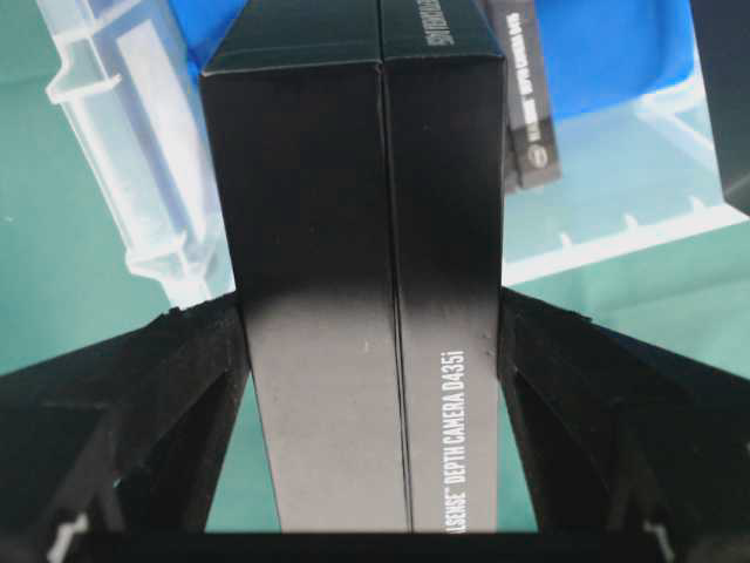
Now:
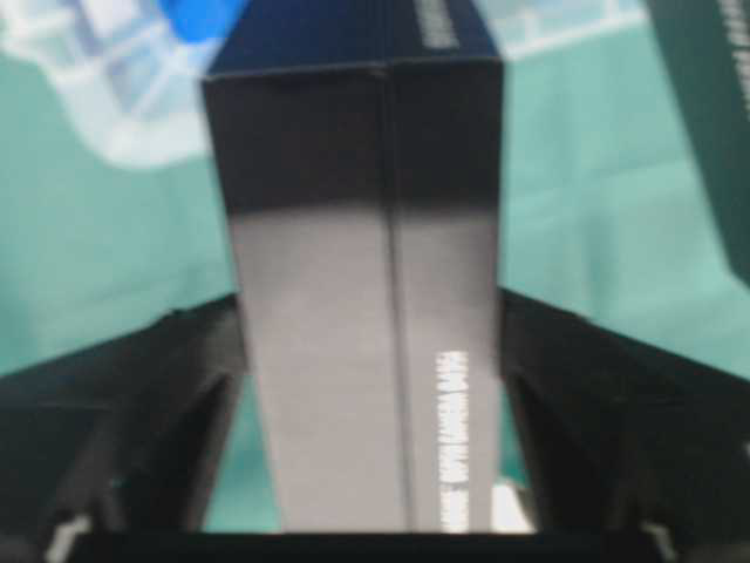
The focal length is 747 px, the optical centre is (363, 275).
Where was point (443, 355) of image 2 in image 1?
moved
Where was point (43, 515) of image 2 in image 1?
on the gripper
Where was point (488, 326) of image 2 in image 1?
moved
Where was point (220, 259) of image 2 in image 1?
hidden
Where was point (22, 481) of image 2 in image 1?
on the gripper
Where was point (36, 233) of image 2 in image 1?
hidden
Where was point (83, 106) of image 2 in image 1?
hidden
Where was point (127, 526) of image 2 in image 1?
on the gripper
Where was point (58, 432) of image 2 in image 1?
on the gripper
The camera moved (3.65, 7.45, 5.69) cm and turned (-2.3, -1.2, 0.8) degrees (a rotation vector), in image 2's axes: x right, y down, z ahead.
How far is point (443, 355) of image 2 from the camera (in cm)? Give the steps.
Same point in image 1: it moved, so can't triangulate
Depth by eye ≈ 14.8 cm
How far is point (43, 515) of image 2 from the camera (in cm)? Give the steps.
Same point in image 1: it moves with the camera, so can't triangulate
Depth by eye ≈ 8.8 cm
